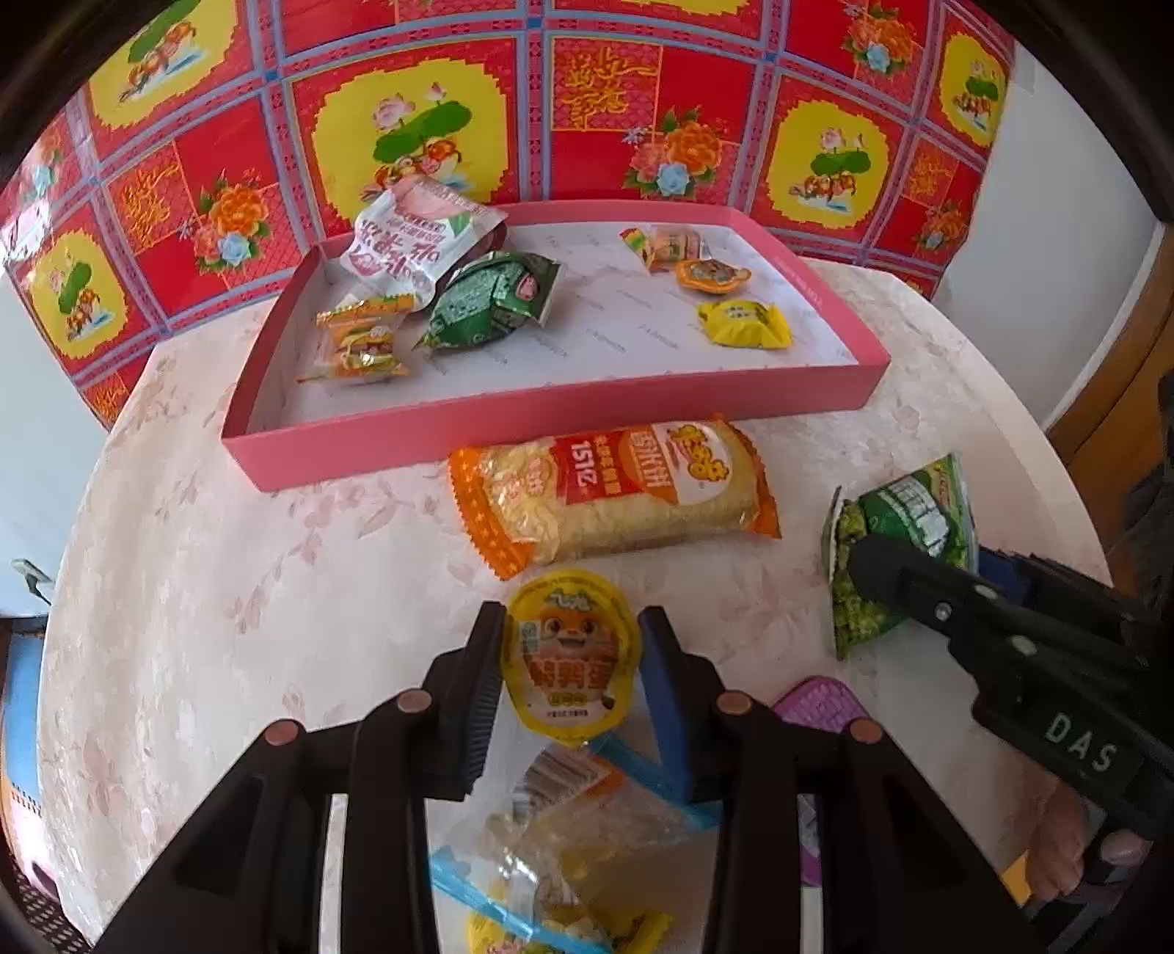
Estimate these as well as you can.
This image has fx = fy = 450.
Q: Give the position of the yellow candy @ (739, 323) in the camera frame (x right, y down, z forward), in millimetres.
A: 82, -84, 192
